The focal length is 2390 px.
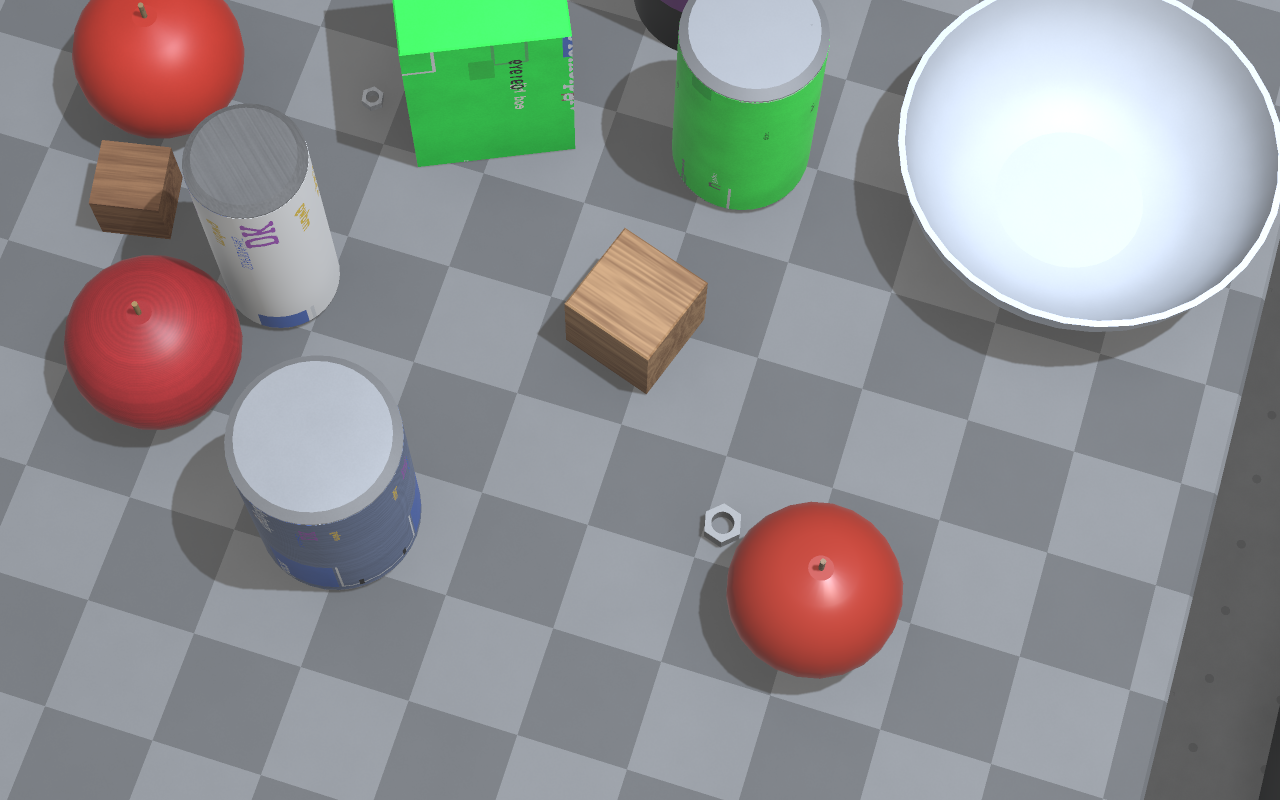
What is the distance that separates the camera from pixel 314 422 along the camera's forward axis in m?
0.99

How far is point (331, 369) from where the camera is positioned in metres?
0.99

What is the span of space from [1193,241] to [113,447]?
1.677 ft

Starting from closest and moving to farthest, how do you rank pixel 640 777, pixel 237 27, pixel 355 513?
pixel 355 513, pixel 640 777, pixel 237 27

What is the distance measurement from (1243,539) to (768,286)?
2.641 ft

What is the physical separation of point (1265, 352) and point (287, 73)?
968 mm

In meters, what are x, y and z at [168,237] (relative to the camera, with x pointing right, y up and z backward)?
(-0.223, 0.077, -1.130)

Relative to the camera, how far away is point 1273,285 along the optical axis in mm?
1881

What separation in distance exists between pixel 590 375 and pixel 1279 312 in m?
0.93

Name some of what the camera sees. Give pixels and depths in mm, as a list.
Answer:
- cube [136,189]: 1105 mm
- bowl [1090,158]: 1148 mm

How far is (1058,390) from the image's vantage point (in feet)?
3.65

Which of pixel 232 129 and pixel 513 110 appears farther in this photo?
pixel 513 110

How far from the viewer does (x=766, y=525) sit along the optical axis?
40.50 inches

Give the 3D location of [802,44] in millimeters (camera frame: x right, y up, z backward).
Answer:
(70, 154, -1034)

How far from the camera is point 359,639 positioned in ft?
3.50

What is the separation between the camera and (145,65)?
3.567 feet

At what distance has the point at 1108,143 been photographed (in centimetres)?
115.1

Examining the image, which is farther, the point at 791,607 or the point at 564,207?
the point at 564,207
